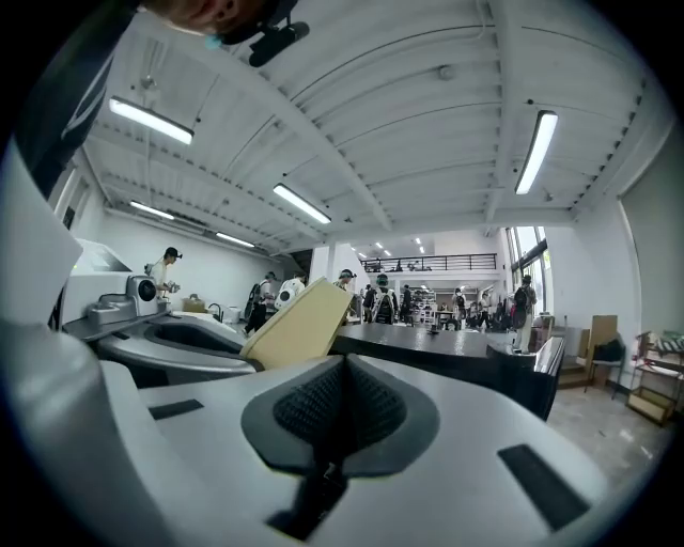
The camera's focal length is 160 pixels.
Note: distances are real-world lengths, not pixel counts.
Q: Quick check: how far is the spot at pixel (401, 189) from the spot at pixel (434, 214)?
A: 1.2 meters
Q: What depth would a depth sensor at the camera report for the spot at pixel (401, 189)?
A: 2.9 meters
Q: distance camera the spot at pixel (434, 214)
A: 3.5 meters
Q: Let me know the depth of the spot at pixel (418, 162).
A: 2.2 meters
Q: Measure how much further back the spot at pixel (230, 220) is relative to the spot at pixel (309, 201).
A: 1.0 meters
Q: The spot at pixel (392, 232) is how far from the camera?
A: 4.1 meters
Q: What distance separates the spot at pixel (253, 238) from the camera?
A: 5.4 meters
